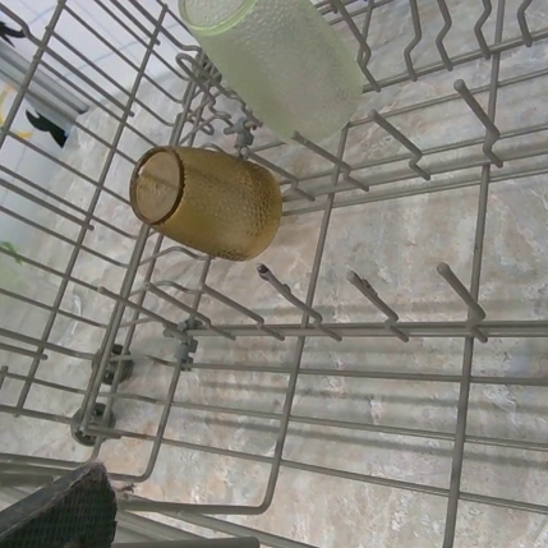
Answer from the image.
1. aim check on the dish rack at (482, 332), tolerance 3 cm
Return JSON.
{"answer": false}
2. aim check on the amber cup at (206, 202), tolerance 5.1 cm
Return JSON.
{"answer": false}
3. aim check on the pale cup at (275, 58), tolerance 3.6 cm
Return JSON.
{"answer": false}
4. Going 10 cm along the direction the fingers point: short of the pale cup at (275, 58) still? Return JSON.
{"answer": true}
